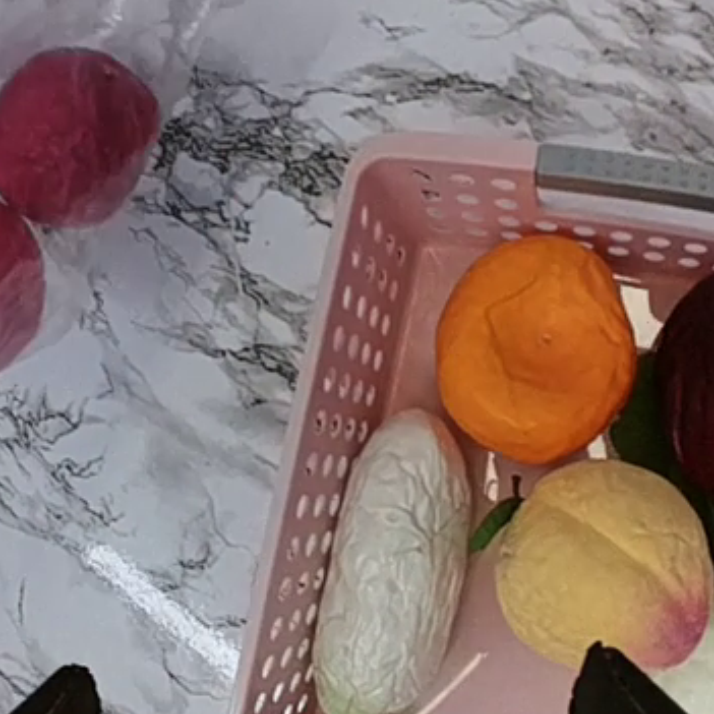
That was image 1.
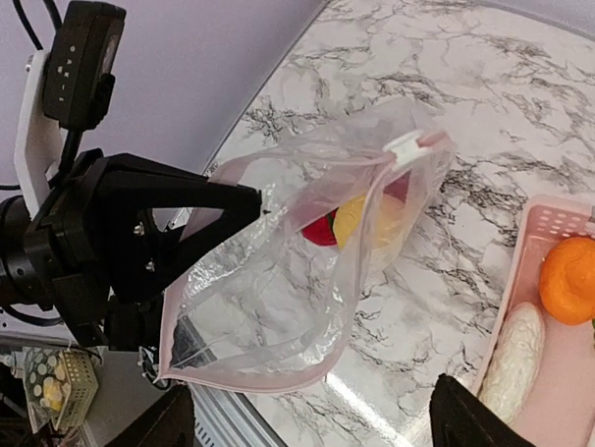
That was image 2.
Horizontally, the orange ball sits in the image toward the right.
